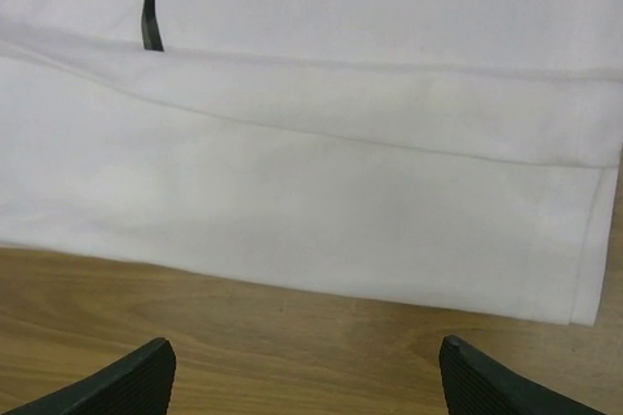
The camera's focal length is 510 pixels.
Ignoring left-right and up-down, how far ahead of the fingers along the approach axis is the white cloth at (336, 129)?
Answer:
approx. 11.9 centimeters
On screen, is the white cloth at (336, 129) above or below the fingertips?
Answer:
above
